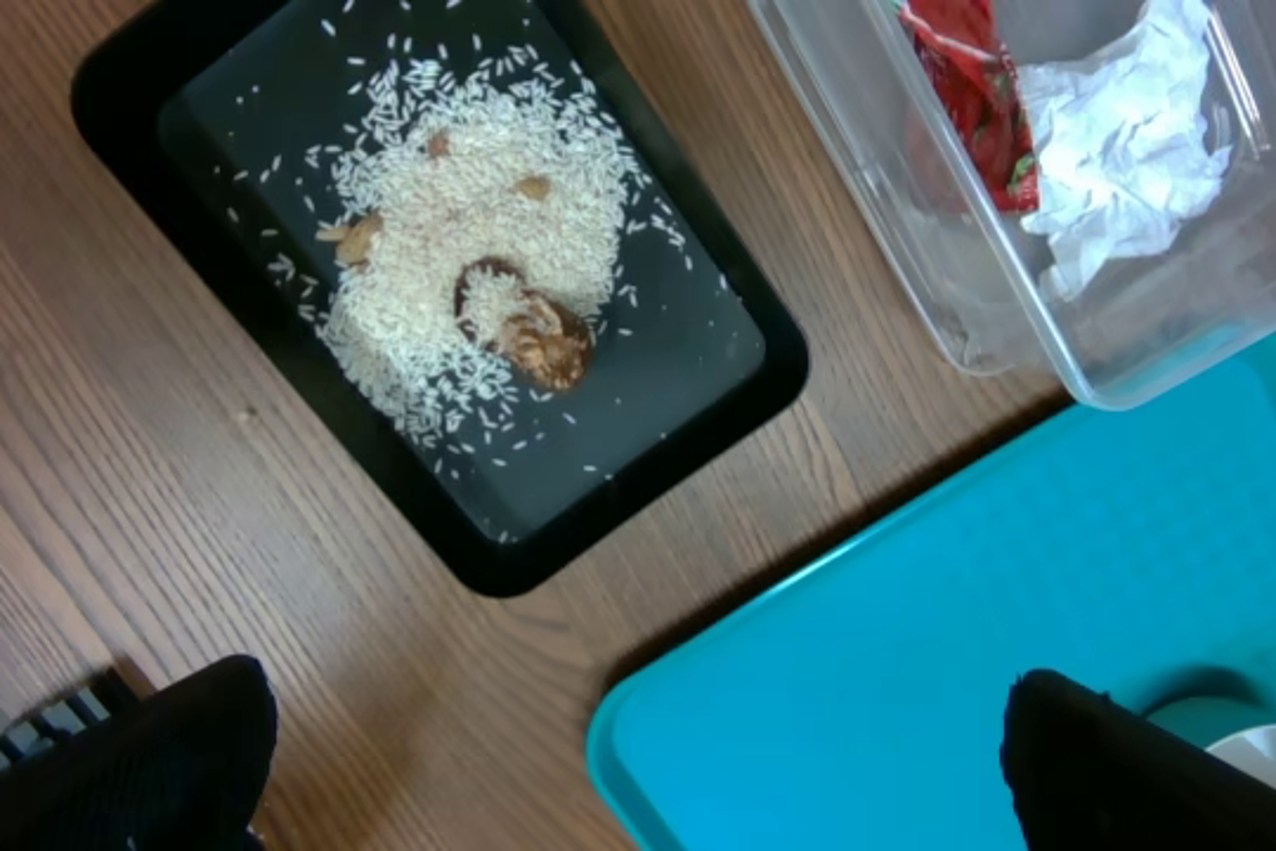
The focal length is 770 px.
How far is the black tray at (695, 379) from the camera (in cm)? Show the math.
Physical size ≈ 19.9 cm
Edges: (267, 351), (635, 86)
Apparent size = sqrt((635 - 267)^2 + (351 - 86)^2) = 453 px
Distance from the camera = focal length * physical size / apparent size = 770 * 19.9 / 453 = 33.8 cm
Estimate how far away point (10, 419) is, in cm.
34.4
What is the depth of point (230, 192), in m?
0.330
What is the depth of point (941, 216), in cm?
34.1
